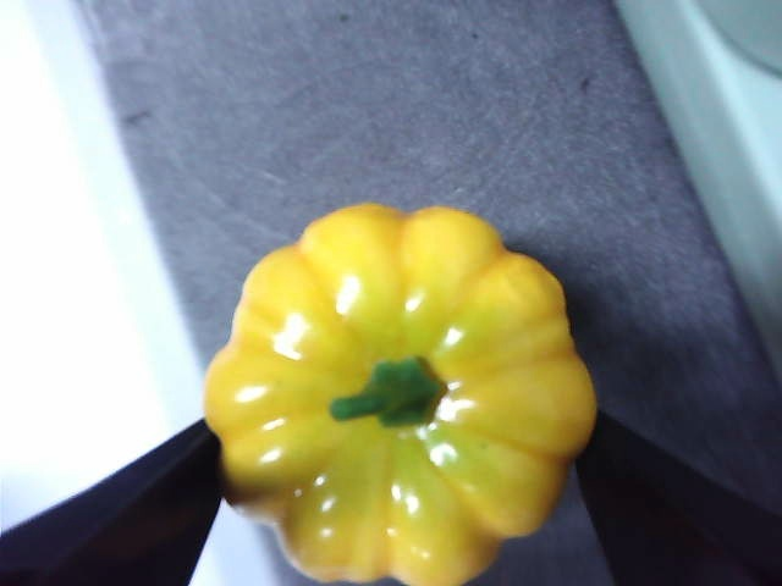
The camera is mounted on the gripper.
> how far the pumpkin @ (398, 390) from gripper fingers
3.2 cm.
